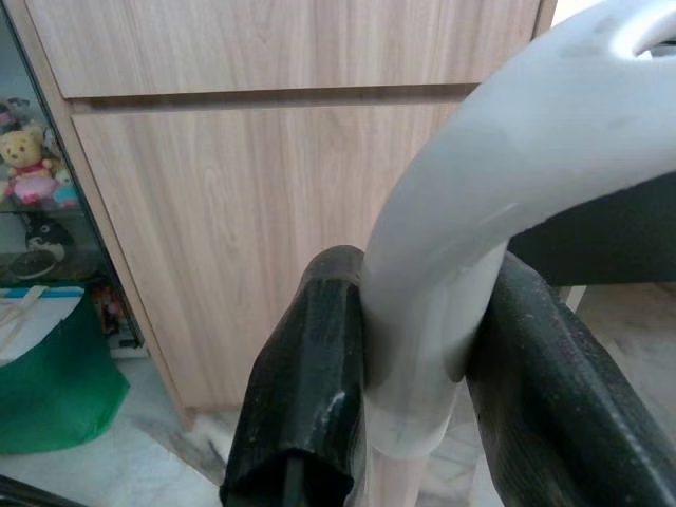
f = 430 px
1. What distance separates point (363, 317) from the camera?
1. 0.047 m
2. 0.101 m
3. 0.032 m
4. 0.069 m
4
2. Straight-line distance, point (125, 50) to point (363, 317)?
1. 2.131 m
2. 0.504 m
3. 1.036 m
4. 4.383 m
2
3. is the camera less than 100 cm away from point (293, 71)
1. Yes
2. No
1
